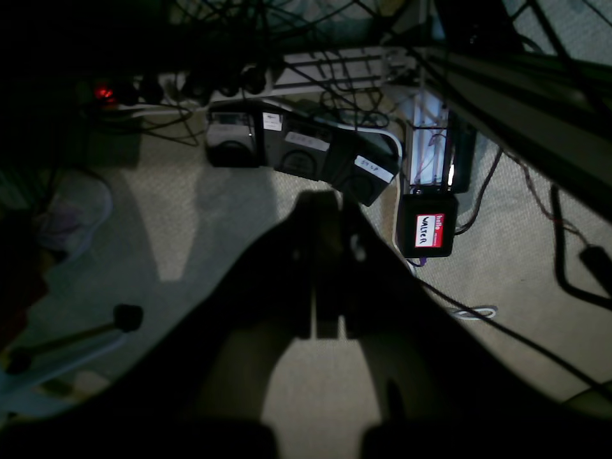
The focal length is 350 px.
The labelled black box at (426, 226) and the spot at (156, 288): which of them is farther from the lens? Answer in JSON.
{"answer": "spot at (156, 288)"}

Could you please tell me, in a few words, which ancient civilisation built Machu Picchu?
The Inca civilisation

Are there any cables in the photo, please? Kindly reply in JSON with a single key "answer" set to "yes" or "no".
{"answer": "yes"}

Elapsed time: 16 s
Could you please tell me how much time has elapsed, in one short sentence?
The elapsed time is 16 seconds.

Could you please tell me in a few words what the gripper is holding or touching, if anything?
Nothing that can be seen

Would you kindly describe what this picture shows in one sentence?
A dim view from above shows several black boxes with labels, a power strip and tangled cables on a greyish surface, with a dark shape in the foreground.

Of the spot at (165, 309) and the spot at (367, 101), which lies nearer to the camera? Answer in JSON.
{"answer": "spot at (367, 101)"}

